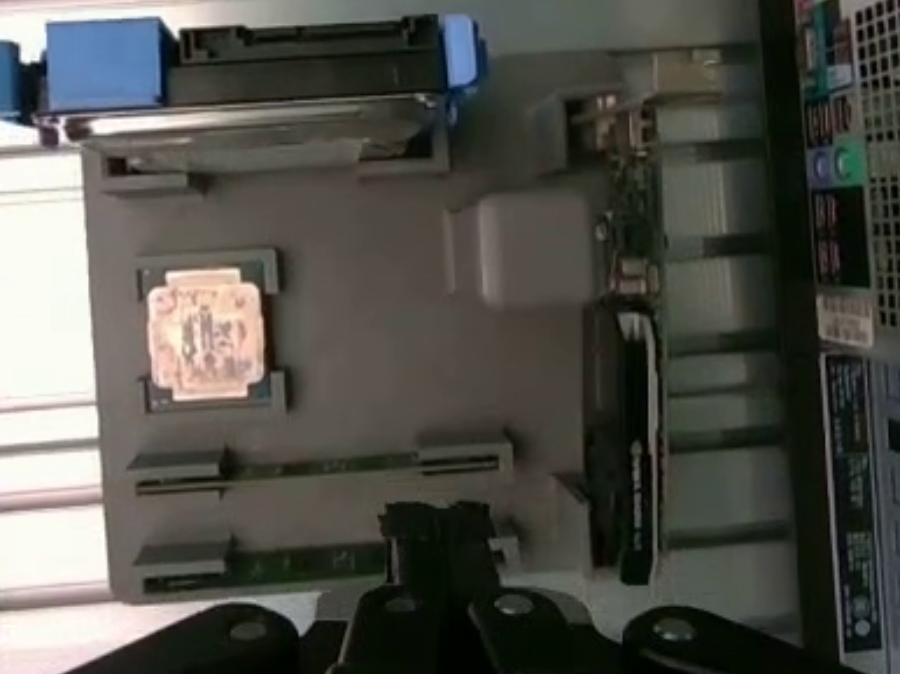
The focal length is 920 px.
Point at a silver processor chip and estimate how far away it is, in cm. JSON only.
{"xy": [208, 334], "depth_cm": 34.6}
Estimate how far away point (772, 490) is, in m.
0.38
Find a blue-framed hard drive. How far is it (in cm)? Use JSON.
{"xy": [248, 80], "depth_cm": 21.5}
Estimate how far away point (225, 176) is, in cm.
35.8
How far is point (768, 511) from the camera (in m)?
0.38
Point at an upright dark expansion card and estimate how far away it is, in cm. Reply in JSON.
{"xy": [626, 420], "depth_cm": 29.4}
